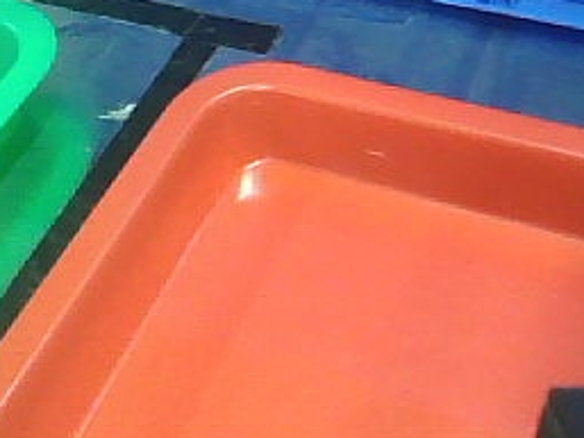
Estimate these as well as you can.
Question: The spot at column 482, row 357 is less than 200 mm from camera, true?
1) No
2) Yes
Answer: 1) No

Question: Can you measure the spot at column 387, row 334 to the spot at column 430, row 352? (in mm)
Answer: 15 mm

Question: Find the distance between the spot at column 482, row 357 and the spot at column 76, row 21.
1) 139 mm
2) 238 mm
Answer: 2) 238 mm

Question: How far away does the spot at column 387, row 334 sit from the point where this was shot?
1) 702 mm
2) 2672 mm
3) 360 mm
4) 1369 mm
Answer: 3) 360 mm

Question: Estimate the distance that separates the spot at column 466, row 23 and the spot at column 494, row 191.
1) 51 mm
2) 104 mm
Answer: 2) 104 mm

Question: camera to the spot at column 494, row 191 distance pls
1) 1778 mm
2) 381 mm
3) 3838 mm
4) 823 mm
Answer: 2) 381 mm

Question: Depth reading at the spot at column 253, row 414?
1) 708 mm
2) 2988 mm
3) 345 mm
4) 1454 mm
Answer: 3) 345 mm

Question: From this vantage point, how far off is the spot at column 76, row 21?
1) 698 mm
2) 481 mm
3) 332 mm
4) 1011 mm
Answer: 2) 481 mm

